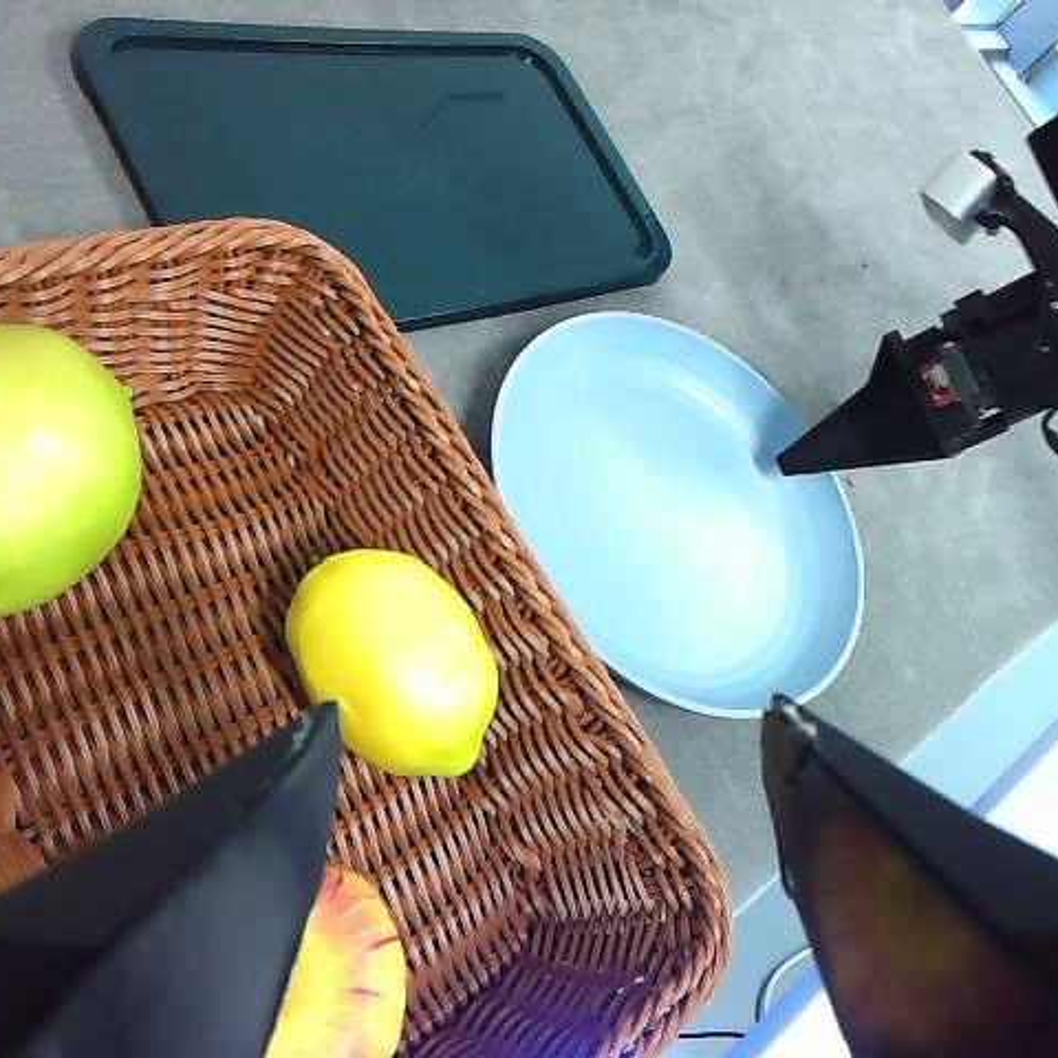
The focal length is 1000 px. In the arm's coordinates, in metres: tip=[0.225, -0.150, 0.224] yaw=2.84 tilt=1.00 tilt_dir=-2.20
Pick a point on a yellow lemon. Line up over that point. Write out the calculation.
Yellow lemon: pixel (393, 660)
Where the gripper would land: (218, 974)
Offset right in the picture: about 0.023 m
Offset up in the picture: about 0.078 m
Picture right, in the arm's axes = (cos(yaw), sin(yaw)) = (cos(2.84), sin(2.84)) = (-0.955, 0.297)
Picture up, in the arm's axes = (-sin(yaw), cos(yaw)) = (-0.297, -0.955)
Move = offset right * picture right + offset up * picture up = 0.023 * (-0.955, 0.297) + 0.078 * (-0.297, -0.955) = (-0.045, -0.068) m
Goal = tip + move = (0.225, -0.150) + (-0.045, -0.068) = (0.180, -0.218) m
Length of the move = sqrt((-0.045)^2 + (-0.068)^2) = 0.082 m
Lined up before moving (within 0.02 m)? 0.082 >= 0.02, so no
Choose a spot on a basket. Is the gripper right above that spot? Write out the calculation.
Basket: pixel (560, 728)
Where the gripper would land: (218, 974)
Offset right in the picture: about 0.089 m
Offset up in the picture: about 0.075 m
Picture right, in the arm's axes = (cos(yaw), sin(yaw)) = (cos(2.84), sin(2.84)) = (-0.955, 0.297)
Picture up, in the arm's axes = (-sin(yaw), cos(yaw)) = (-0.297, -0.955)
Move = offset right * picture right + offset up * picture up = 0.089 * (-0.955, 0.297) + 0.075 * (-0.297, -0.955) = (-0.107, -0.045) m
Goal = tip + move = (0.225, -0.150) + (-0.107, -0.045) = (0.118, -0.195) m
Length of the move = sqrt((-0.107)^2 + (-0.045)^2) = 0.116 m
Lined up (within 0.02 m)? 0.116 >= 0.02, so no
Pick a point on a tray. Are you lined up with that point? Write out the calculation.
Tray: pixel (362, 157)
Where the gripper would land: (218, 974)
Offset right in the picture: about -0.001 m
Offset up in the picture: about 0.349 m
Picture right, in the arm's axes = (cos(yaw), sin(yaw)) = (cos(2.84), sin(2.84)) = (-0.955, 0.297)
Picture up, in the arm's axes = (-sin(yaw), cos(yaw)) = (-0.297, -0.955)
Move = offset right * picture right + offset up * picture up = -0.001 * (-0.955, 0.297) + 0.349 * (-0.297, -0.955) = (-0.103, -0.334) m
Goal = tip + move = (0.225, -0.150) + (-0.103, -0.334) = (0.122, -0.484) m
Length of the move = sqrt((-0.103)^2 + (-0.334)^2) = 0.350 m
Lined up (within 0.02 m)? 0.350 >= 0.02, so no
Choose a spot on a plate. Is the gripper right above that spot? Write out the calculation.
Plate: pixel (759, 640)
Where the gripper would land: (218, 974)
Offset right in the picture: about 0.217 m
Offset up in the picture: about 0.158 m
Picture right, in the arm's axes = (cos(yaw), sin(yaw)) = (cos(2.84), sin(2.84)) = (-0.955, 0.297)
Picture up, in the arm's axes = (-sin(yaw), cos(yaw)) = (-0.297, -0.955)
Move = offset right * picture right + offset up * picture up = 0.217 * (-0.955, 0.297) + 0.158 * (-0.297, -0.955) = (-0.254, -0.086) m
Goal = tip + move = (0.225, -0.150) + (-0.254, -0.086) = (-0.029, -0.236) m
Length of the move = sqrt((-0.254)^2 + (-0.086)^2) = 0.268 m
Lined up (within 0.02 m)? 0.268 >= 0.02, so no
